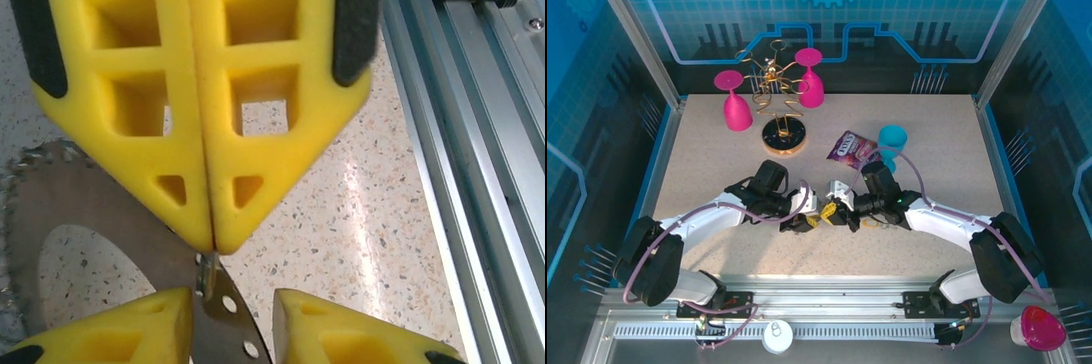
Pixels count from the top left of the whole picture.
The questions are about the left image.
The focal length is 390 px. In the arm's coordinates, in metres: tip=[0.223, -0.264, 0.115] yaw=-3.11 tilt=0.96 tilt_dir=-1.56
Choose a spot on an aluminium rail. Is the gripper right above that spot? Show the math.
Aluminium rail: pixel (468, 128)
Spot straight below the gripper: (232, 312)
Gap right in the image ≈ 0.151 m
Gap up in the image ≈ 0.125 m
Image right, in the arm's axes = (cos(yaw), sin(yaw)) = (cos(-3.11), sin(-3.11)) = (-1.000, -0.032)
Image up, in the arm's axes = (-sin(yaw), cos(yaw)) = (0.032, -1.000)
Move = gap right · image right + gap up · image up = 0.151 · (-1.000, -0.032) + 0.125 · (0.032, -1.000) = (-0.147, -0.130) m
New position = tip + move = (0.223, -0.264) + (-0.147, -0.130) = (0.076, -0.394) m
Length of the move = √((-0.147)² + (-0.130)²) = 0.196 m
Lined up (within 0.02 m)? 0.196 ≥ 0.02, so no
